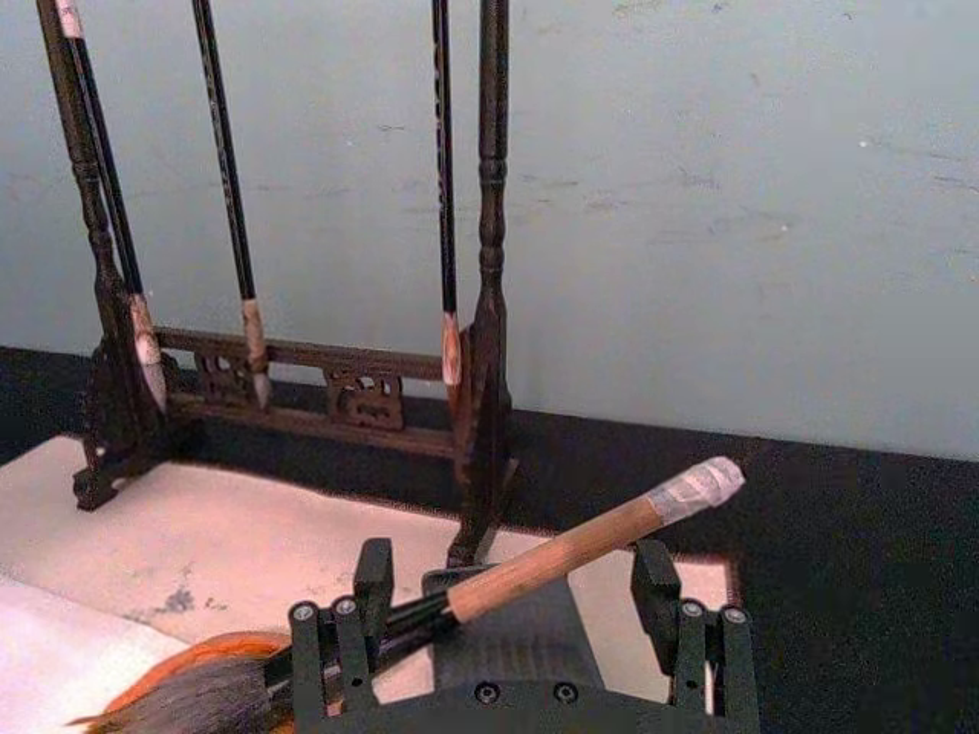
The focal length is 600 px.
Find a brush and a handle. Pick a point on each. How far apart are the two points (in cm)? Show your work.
Brush: pixel (225, 696), depth ≈ 20.8 cm
Handle: pixel (709, 482), depth ≈ 21.3 cm
Difference across the image ≈ 18.5 cm
Depth difference = 21.3 - 20.8 = 0.5 cm
Straight-line distance = √(difference across the image² + depth difference²) = √(18.5² + 0.5²) = 18.5 cm
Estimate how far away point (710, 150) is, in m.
0.39
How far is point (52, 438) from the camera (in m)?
0.47
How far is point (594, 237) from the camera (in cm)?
43.6
